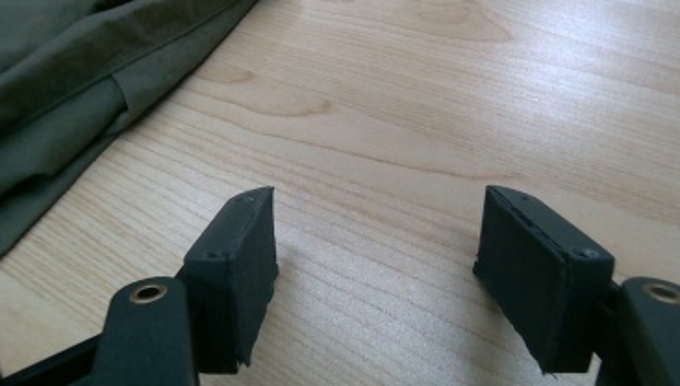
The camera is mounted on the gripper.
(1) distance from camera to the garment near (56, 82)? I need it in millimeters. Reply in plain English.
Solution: The z-distance from the camera to the garment near (56, 82) is 133 millimeters.
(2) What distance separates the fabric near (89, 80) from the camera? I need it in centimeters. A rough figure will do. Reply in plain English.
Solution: The distance between the lens and the fabric near (89, 80) is 14 centimeters.
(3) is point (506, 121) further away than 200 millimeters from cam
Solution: No.
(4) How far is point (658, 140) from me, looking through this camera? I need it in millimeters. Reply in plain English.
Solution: The distance from the camera to point (658, 140) is 124 millimeters.
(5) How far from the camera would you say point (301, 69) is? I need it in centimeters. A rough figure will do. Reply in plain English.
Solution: The camera sees point (301, 69) at a depth of 15 centimeters.
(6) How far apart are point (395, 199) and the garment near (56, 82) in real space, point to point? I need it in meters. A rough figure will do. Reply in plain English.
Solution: The direct distance between point (395, 199) and the garment near (56, 82) works out to 0.12 meters.
